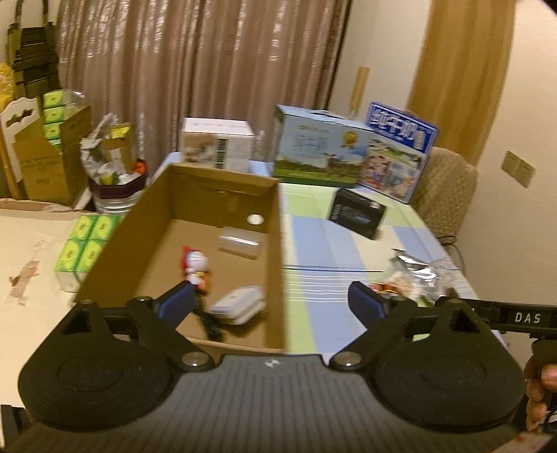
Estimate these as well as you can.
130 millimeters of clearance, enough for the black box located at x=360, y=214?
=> yep
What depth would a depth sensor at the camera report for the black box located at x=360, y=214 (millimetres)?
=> Maybe 572 millimeters.
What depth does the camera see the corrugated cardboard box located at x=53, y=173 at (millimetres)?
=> Maybe 776 millimeters.
